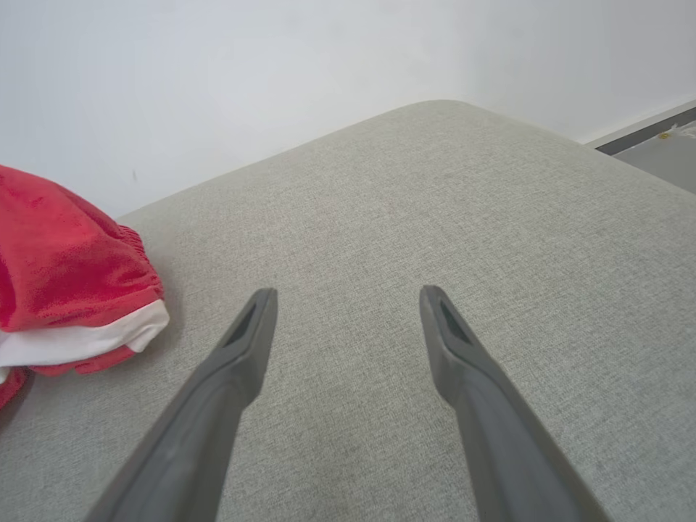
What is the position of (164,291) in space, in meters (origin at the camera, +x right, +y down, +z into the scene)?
(-0.135, 0.023, 0.266)

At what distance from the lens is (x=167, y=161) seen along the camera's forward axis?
0.58 m

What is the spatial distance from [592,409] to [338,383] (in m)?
0.12

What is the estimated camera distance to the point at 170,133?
0.56 metres

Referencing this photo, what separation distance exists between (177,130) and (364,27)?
0.33 meters

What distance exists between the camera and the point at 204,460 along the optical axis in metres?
0.06

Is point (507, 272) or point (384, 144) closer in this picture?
point (507, 272)

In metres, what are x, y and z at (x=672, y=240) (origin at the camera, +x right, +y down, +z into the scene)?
(0.190, -0.013, 0.196)

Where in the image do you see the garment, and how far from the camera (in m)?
(6, 283), 0.175 m

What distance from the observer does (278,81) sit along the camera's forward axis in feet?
1.87

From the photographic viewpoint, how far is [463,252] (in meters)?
0.22

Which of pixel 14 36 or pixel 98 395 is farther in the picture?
pixel 14 36

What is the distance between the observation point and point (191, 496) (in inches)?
2.25

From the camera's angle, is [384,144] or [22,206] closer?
[22,206]

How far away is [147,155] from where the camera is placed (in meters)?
0.57

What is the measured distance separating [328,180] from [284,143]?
12.52 inches

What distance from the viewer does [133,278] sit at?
217mm

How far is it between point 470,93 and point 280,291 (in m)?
0.59
